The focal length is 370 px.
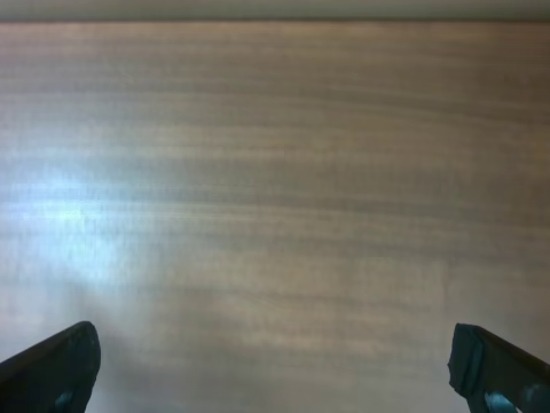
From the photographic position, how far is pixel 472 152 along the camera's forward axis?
41.7 centimetres

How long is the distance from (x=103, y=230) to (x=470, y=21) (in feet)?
1.653

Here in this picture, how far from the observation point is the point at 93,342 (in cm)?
9.3

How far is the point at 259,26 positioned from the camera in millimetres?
462

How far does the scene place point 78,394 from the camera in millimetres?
87

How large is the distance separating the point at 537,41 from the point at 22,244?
2.149 feet

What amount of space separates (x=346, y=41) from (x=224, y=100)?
166mm

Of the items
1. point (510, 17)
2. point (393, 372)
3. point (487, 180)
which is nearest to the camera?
point (393, 372)

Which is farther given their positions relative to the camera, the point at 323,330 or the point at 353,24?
the point at 353,24

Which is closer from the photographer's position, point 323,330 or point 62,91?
point 323,330

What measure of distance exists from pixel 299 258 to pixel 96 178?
0.257m

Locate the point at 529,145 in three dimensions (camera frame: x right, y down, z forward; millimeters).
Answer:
(289, -70, 414)

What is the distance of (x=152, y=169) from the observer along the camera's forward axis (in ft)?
1.441

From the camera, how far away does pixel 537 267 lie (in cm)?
39.1

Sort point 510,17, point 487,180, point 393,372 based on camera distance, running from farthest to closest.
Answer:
point 510,17 > point 487,180 > point 393,372

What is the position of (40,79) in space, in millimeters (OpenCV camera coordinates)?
(-297, -160, 470)

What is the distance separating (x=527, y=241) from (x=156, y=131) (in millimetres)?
439

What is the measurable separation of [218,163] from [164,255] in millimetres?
121

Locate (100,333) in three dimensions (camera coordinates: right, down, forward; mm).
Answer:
(-193, 140, 411)

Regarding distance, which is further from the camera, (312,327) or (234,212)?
(234,212)

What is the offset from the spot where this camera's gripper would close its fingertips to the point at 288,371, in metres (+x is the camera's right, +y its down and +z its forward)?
(0.013, 0.139, 0.296)

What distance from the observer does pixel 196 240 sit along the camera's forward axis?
42.1 cm

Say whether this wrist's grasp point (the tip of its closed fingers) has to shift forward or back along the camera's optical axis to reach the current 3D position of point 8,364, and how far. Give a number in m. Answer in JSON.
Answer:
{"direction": "back", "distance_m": 0.025}

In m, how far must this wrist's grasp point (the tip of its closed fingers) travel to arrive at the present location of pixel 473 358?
0.047

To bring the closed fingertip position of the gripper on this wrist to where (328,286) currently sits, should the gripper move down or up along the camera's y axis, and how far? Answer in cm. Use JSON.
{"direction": "down", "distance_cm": 5.2}

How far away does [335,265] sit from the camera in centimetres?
40.6

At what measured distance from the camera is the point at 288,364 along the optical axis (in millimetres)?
392
